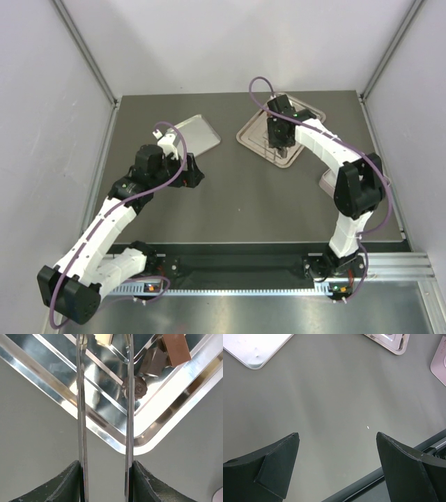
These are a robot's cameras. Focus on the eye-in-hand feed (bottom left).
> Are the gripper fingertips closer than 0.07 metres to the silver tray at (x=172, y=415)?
Nope
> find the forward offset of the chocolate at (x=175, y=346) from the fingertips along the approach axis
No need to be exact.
0.12 metres
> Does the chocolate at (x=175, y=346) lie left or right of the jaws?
Right
